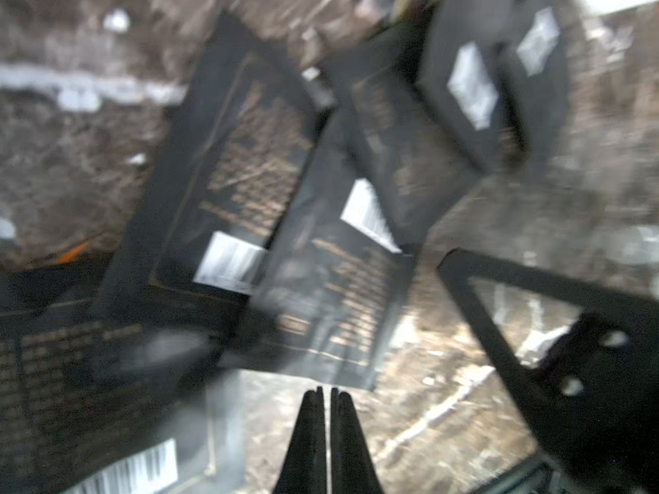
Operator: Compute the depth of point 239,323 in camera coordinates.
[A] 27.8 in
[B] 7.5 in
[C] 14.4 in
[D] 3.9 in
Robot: D
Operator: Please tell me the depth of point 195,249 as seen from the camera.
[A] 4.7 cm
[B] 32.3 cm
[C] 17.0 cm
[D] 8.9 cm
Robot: D
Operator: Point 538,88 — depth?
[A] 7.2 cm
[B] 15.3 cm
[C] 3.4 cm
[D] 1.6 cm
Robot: B
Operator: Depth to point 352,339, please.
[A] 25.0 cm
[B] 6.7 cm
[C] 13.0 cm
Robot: C
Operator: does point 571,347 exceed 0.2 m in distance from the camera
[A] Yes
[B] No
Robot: B
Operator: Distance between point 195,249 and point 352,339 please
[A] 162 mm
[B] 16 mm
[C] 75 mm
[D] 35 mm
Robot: C
